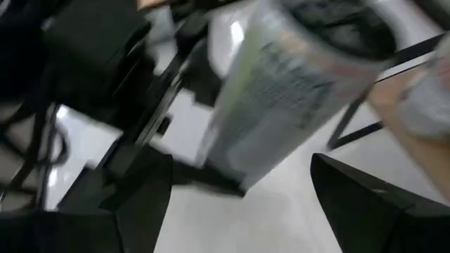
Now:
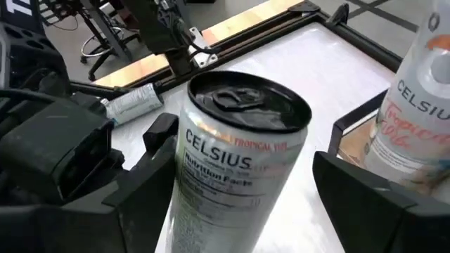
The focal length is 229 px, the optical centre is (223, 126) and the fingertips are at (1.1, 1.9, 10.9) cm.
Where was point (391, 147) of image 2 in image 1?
[440, 92]
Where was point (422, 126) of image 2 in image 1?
out of view
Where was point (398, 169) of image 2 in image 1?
[440, 120]
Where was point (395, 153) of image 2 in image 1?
[442, 99]
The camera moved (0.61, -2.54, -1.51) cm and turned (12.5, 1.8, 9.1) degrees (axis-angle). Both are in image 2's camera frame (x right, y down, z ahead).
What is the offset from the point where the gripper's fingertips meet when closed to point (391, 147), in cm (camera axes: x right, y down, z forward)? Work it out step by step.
Match in image 1: (440, 92)
Lens distortion: small
Without the rotation = (440, 92) rotated by (-12.5, -1.8, -9.1) degrees = (418, 111)
Shift in y = 111 - 147 = -36 px
Pixels from centre = 111 - 126 = -15 px
Depth = (focal length * move down - pixels from centre * move ahead) / shift = (229 * (-2.54) - (-15) * (-1.51)) / (-36) = (-581.66 - 22.65) / (-36) = -604.31 / (-36) = 16.8 cm
Right of the camera ~ 12.5 cm
Down from the camera ~ 1.6 cm
From the fingertips = (right, down, depth) - fingertips = (12.5, 1.6, 16.8) - (1.1, 1.9, 10.9) = (11.4, -0.3, 5.9) cm
Between the fingers? no
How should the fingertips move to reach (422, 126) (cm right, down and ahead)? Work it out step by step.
Match in image 1: out of view, so can't triangulate
Depth by eye ~ 13.2 cm
Right of the camera ~ 11.7 cm
Down from the camera ~ 0.0 cm
From the fingertips = (right, down, depth) - fingertips = (11.7, 0.0, 13.2) - (1.1, 1.9, 10.9) = (10.6, -1.9, 2.3) cm
Between the fingers? no
